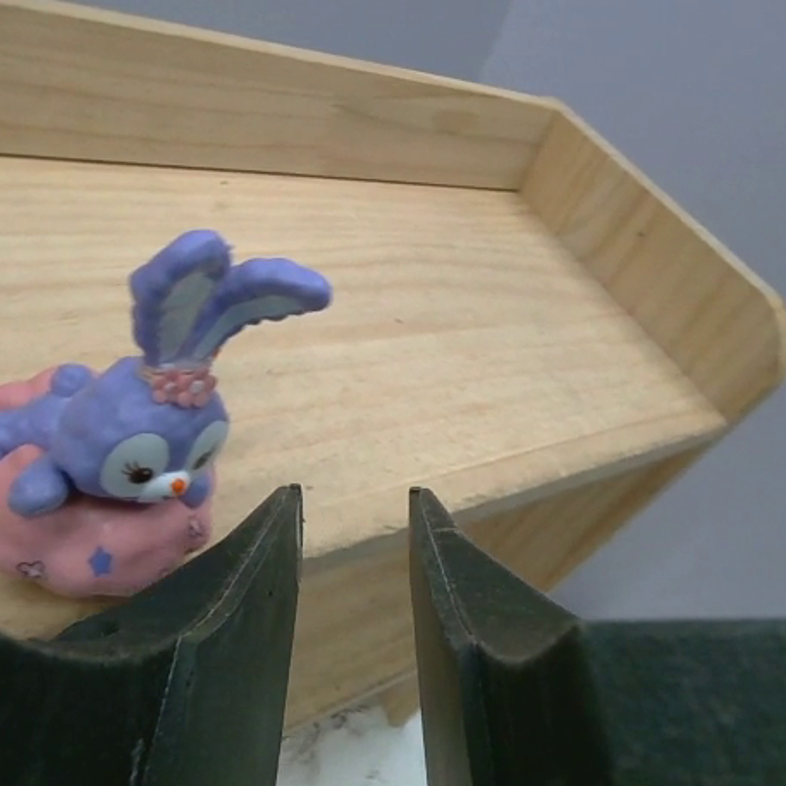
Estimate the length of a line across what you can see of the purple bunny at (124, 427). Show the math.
True span ≈ 6.9 cm
Edge pixels: (27, 516), (300, 267)
Apparent span = √((300 − 27)² + (516 − 267)²) = 369 px
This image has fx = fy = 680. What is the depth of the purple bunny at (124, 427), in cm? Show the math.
Distance = focal length × true span ÷ apparent span = 680 × 6.9 ÷ 369 = 12.7 cm
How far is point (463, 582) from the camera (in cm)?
9.2
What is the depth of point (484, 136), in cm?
35.5
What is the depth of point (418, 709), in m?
0.588
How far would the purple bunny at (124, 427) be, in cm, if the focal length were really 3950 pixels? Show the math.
Distance = focal length × true span ÷ apparent span = 3950 × 6.9 ÷ 369 = 73.9 cm
